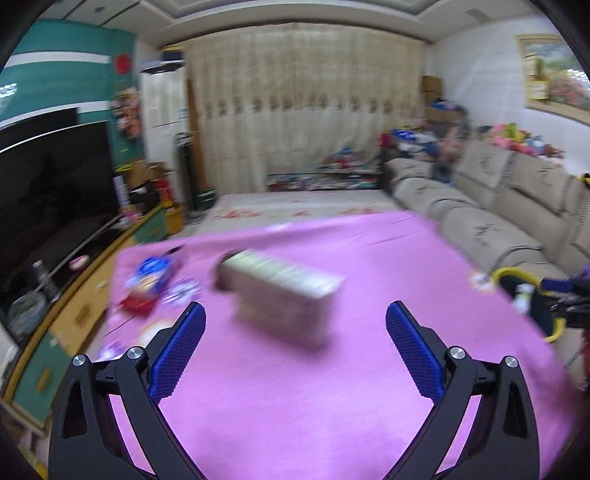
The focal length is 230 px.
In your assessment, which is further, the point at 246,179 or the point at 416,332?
the point at 246,179

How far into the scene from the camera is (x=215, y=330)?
9.71 inches

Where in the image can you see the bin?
(516,272)

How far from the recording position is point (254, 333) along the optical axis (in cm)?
24.5

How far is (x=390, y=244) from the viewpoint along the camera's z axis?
0.386 m

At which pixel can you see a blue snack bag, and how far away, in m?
(151, 272), 0.296 m

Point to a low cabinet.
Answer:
[84,303]

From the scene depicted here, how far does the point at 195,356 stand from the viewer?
0.212 m

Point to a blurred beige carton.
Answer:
(280, 291)

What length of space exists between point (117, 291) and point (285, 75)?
281.2 centimetres

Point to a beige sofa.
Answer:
(491,206)

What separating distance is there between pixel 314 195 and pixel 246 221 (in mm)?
832

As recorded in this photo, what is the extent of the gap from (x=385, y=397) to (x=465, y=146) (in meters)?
2.435

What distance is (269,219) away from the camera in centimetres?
181.9

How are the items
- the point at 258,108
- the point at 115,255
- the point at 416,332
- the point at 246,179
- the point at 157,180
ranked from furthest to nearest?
the point at 246,179 → the point at 258,108 → the point at 157,180 → the point at 115,255 → the point at 416,332

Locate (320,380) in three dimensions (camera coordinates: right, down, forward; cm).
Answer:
(2.7, 13.2, 19.0)

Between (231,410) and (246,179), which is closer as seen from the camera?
(231,410)

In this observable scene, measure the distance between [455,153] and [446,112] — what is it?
506mm

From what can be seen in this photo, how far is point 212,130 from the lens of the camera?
2438 millimetres

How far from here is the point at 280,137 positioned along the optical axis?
262.0cm

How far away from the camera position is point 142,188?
164.2 cm

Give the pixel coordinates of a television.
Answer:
(47, 184)

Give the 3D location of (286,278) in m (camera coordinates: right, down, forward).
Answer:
(-0.006, 0.034, 0.215)
